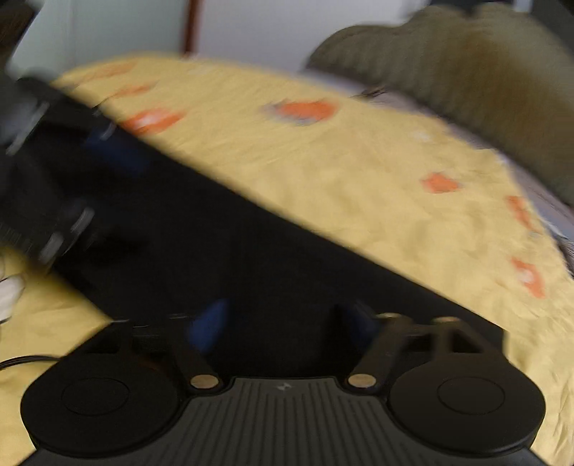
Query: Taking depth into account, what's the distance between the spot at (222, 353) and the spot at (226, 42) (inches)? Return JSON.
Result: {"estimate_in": 66}
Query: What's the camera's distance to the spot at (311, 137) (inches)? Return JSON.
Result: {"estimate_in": 14}
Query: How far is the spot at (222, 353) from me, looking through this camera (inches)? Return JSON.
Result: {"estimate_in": 5}
